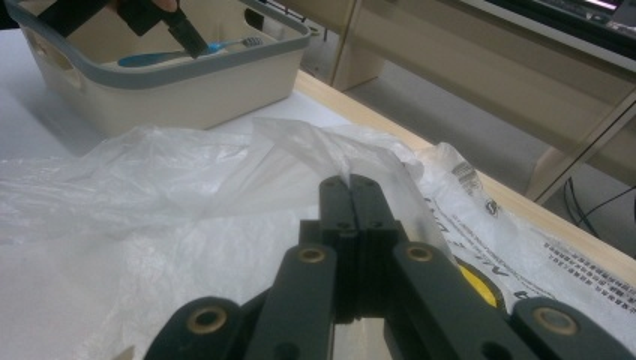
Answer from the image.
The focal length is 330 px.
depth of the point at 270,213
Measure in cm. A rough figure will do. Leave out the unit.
29

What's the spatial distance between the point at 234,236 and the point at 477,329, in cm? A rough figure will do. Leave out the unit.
24

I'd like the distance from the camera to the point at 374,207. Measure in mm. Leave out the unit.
91

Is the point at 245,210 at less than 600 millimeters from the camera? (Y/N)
Y.

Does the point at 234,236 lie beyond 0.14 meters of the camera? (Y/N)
Y.

